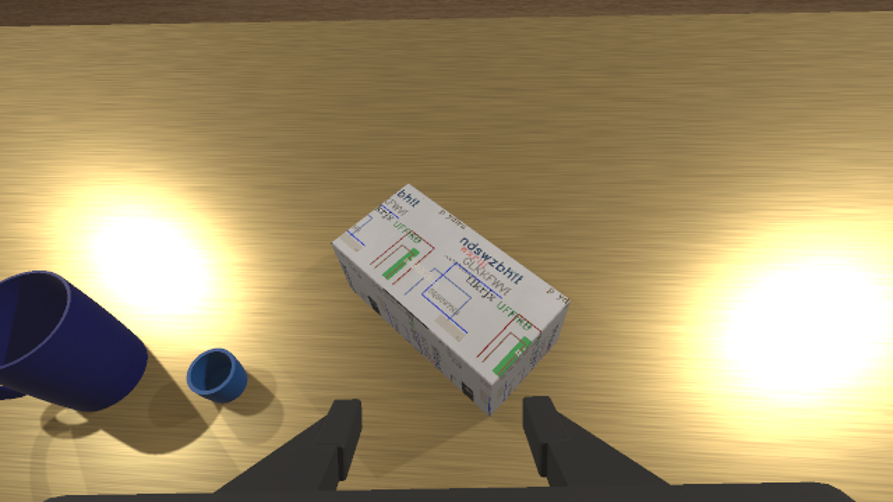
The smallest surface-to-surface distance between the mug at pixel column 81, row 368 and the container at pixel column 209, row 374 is 5 cm.
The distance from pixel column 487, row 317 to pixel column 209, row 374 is 23 cm.
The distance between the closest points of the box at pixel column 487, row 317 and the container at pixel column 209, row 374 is 10 cm.
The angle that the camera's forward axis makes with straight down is 35 deg.
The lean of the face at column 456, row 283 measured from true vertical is 90 deg.
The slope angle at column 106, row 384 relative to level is 87 deg.
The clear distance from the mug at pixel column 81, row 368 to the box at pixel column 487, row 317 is 17 cm.
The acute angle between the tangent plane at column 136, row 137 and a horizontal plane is 0 deg.
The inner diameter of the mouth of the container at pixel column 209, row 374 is 3 cm.
